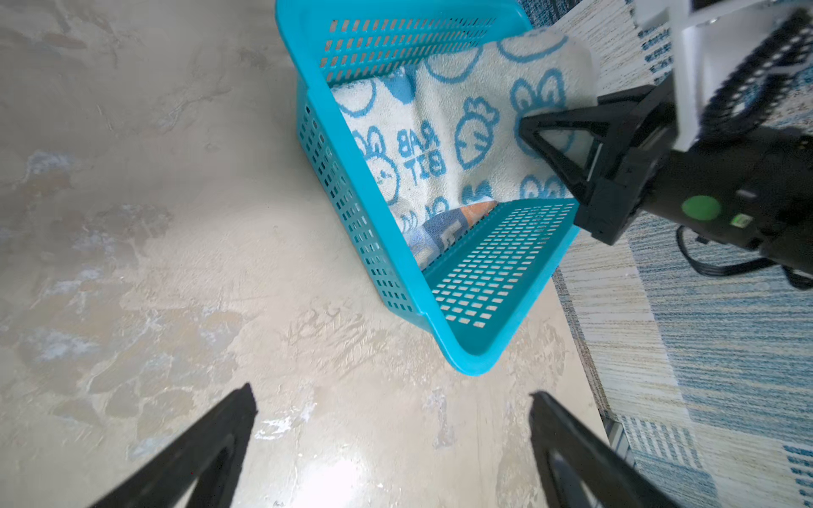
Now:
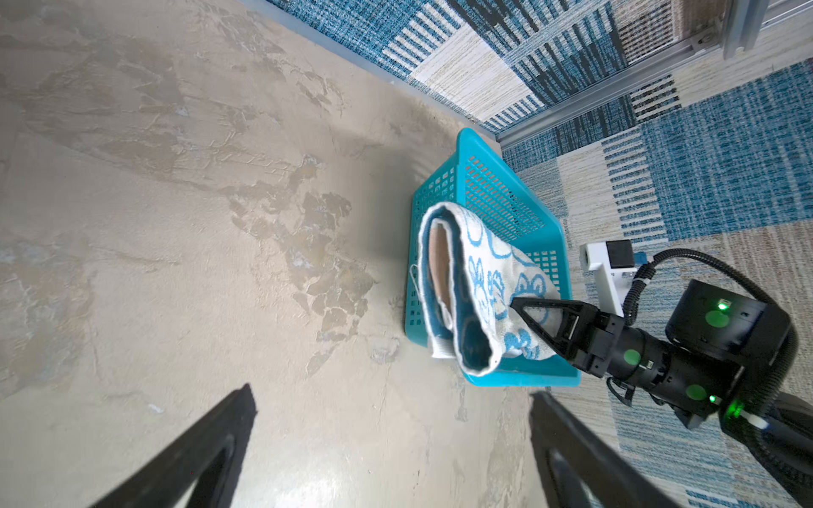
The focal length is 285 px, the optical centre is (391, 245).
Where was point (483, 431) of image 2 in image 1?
[485, 441]
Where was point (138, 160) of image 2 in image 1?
out of view
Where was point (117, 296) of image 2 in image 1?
out of view
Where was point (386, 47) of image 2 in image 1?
out of view
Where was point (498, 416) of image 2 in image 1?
[505, 412]
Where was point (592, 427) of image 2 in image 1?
[642, 377]
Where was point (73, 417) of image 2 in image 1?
out of view
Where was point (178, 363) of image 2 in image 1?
out of view
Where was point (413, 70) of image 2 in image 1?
out of view
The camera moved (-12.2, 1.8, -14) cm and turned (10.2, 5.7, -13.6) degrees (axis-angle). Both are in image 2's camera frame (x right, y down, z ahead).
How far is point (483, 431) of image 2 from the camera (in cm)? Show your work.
In image 1: (485, 441)
Lens distortion: small, but non-square pixels can throw off triangulation
Estimated depth ≈ 42.9 cm
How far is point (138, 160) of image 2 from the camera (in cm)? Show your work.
In image 1: out of view, so can't triangulate
Estimated depth ≈ 20.2 cm
